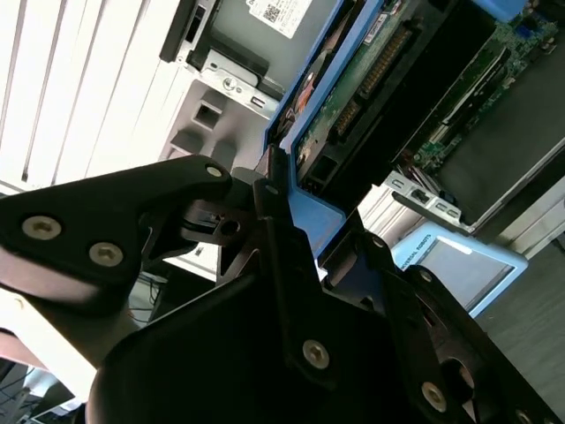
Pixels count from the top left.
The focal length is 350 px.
The spot at pixel x=553, y=255 appears at a camera distance of 168.0 centimeters.
The distance between the lens and the spot at pixel x=260, y=238 is 9.4 centimeters.
The actual distance between the spot at pixel x=337, y=145 and the spot at pixel x=453, y=280 is close to 54.7 centimeters.
From the lens, the spot at pixel x=111, y=304 is about 6.6 centimeters away.
For the spot at pixel x=337, y=145 versus the spot at pixel x=233, y=124, the deeper object is the spot at pixel x=233, y=124.
In camera coordinates, the spot at pixel x=185, y=19 has a depth of 25.4 centimeters.
